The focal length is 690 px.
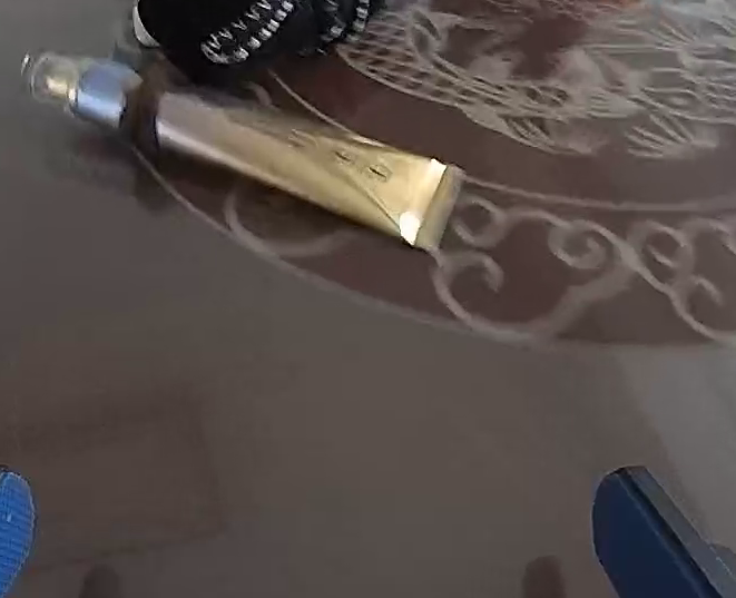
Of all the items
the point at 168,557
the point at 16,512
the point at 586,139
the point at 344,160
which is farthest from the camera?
the point at 586,139

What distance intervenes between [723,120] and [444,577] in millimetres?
199

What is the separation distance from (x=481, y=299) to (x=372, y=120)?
78 mm

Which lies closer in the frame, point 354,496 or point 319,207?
point 354,496

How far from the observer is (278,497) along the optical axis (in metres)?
0.143

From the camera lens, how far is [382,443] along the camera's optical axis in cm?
15.2

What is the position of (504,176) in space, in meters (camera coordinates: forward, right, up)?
(0.206, 0.042, 0.037)

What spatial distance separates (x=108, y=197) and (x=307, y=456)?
4.10 inches

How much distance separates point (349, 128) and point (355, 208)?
0.042 metres

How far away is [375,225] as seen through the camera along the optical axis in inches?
7.43

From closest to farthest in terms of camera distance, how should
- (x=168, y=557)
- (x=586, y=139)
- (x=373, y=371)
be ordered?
(x=168, y=557)
(x=373, y=371)
(x=586, y=139)

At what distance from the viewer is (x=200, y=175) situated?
20.3 cm

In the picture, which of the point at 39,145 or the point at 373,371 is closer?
the point at 373,371

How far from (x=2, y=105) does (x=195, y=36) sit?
89 millimetres

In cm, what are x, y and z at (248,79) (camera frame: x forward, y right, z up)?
(23.3, -4.2, 7.8)

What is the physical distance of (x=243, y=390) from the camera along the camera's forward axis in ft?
0.520

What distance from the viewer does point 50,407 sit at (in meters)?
0.153

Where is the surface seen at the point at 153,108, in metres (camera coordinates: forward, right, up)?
(0.193, -0.064, 0.057)

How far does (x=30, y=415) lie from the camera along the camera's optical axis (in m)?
0.151

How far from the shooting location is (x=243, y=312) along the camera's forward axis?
6.79 inches

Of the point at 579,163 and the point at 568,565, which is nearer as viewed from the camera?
the point at 568,565

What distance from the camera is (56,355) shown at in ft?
0.529

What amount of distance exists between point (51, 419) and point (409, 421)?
85 mm
